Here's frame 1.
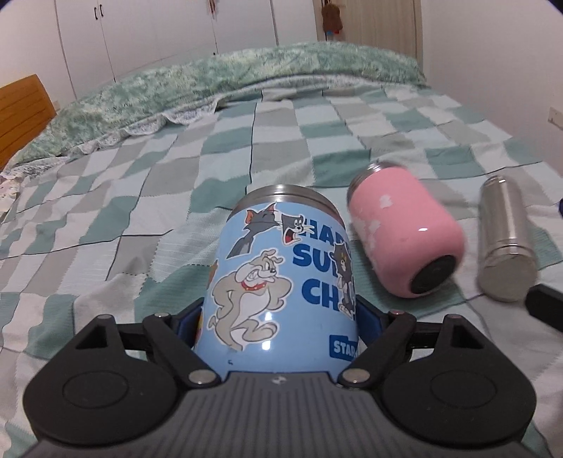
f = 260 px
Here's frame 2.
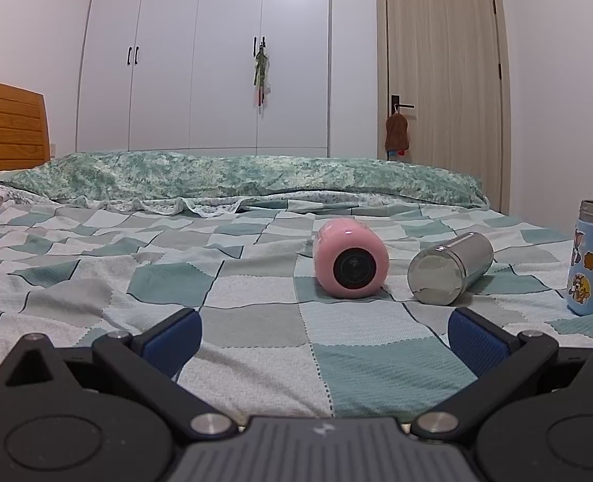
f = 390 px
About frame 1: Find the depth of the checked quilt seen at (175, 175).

~424 millimeters

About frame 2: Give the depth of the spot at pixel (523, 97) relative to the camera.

~2065 millimeters

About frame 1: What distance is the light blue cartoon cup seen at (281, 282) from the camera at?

~105 millimeters

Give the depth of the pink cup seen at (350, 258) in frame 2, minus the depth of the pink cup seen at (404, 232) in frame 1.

229 millimeters

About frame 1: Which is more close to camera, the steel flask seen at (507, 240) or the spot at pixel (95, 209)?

The steel flask seen at (507, 240)

